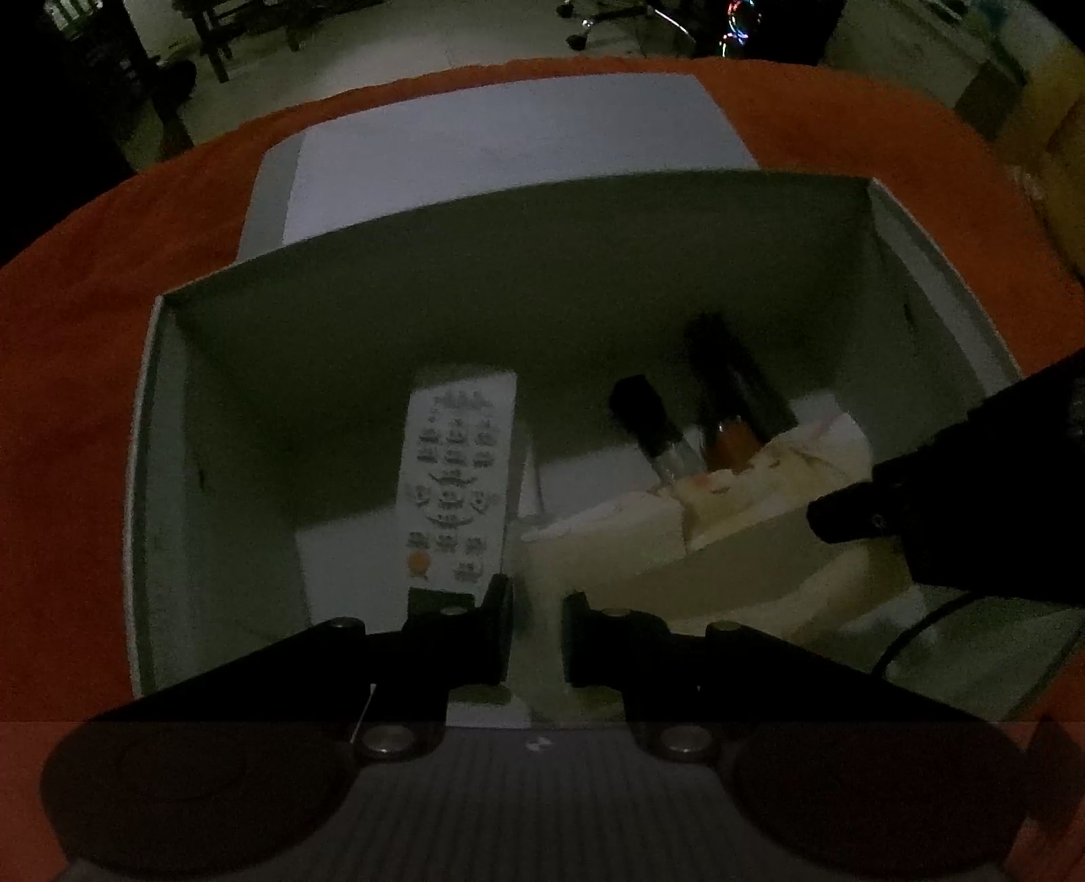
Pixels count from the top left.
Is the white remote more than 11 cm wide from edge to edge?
no
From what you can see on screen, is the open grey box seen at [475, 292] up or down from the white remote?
up
